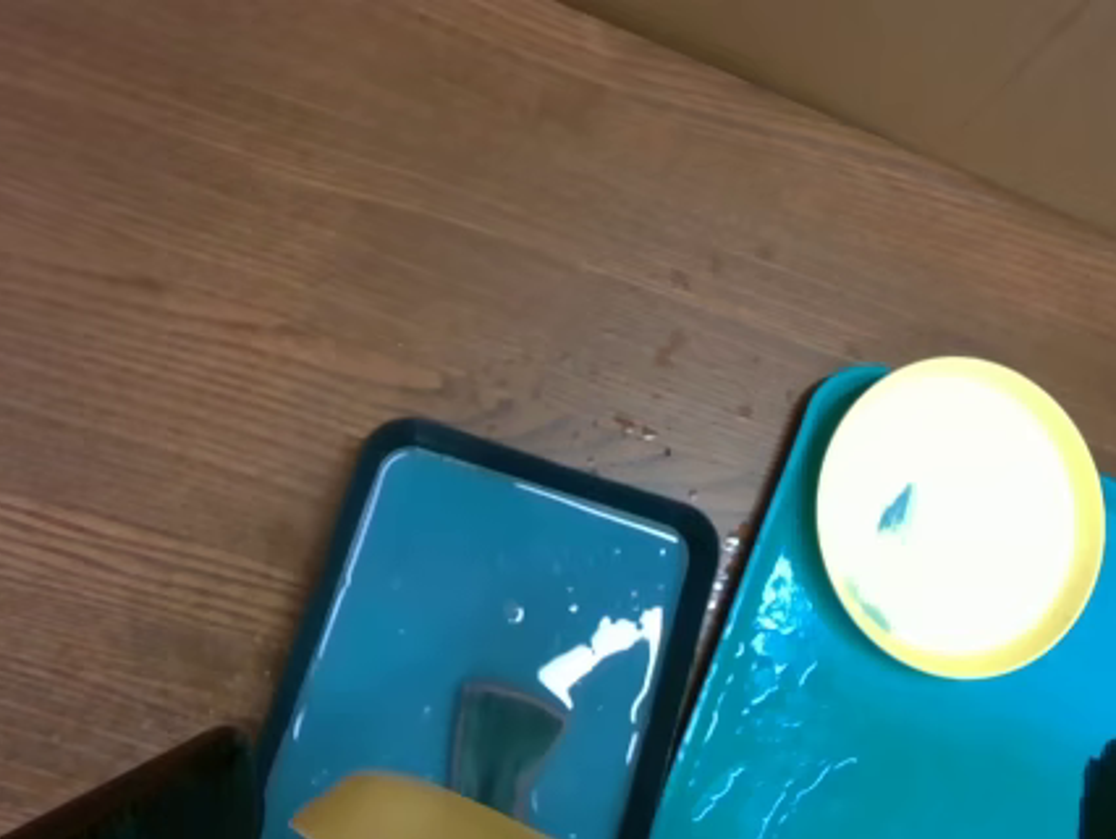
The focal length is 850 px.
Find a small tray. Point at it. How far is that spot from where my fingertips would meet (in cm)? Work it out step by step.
Where the fingertips would meet: pixel (665, 775), depth ≈ 9.5 cm
Small tray: pixel (491, 630), depth ≈ 44.0 cm
Forward = object depth - fingertip depth = 44.0 - 9.5 = 34.5 cm
Right of the fingertips ≈ -9.4 cm
Down from the fingertips ≈ 4.7 cm
Straight-line distance = √(forward² + right² + down²) = √(34.5² + (-9.4)² + 4.7²) = 36.1 cm
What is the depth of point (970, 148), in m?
0.562
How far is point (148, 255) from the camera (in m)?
0.437
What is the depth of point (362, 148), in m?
0.477
